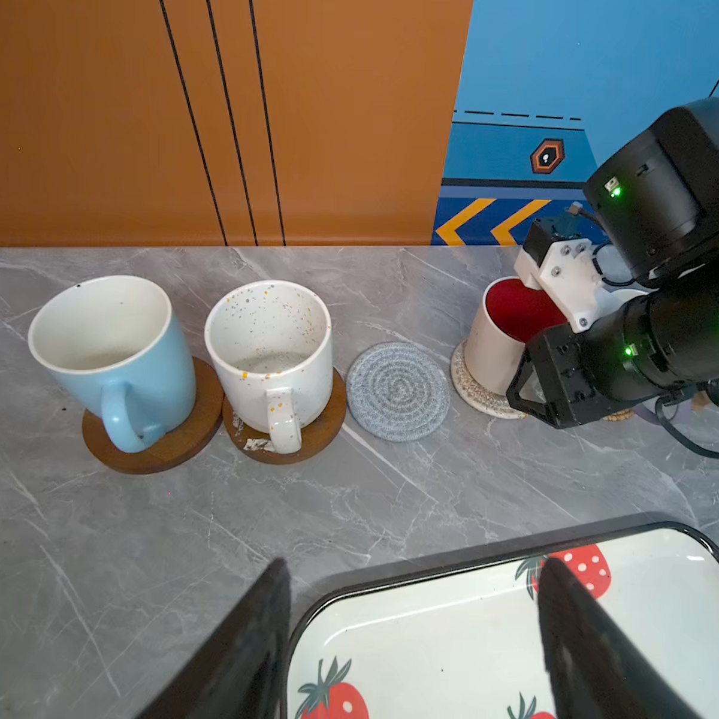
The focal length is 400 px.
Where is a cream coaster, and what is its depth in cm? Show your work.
Position in the image: (477, 393)
Edge pixels: (452, 356), (503, 418)
Size in pixels = sqrt((503 - 452)^2 + (418 - 356)^2) = 80 px
True size ≈ 8.2 cm
Distance = focal length * true size / size in pixels = 400 * 8.2 / 80 = 41.0 cm
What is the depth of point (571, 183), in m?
0.553
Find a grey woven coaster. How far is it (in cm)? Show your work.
Position in the image: (396, 393)
Edge pixels: (347, 394), (450, 389)
Size in pixels = sqrt((450 - 347)^2 + (394 - 389)^2) = 103 px
True size ≈ 10.3 cm
Distance = focal length * true size / size in pixels = 400 * 10.3 / 103 = 40.0 cm
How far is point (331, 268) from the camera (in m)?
0.500
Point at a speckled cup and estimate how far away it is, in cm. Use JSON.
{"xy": [269, 348], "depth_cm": 37.2}
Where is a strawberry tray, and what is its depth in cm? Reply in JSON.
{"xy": [477, 616], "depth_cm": 29.8}
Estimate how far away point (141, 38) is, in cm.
36.0
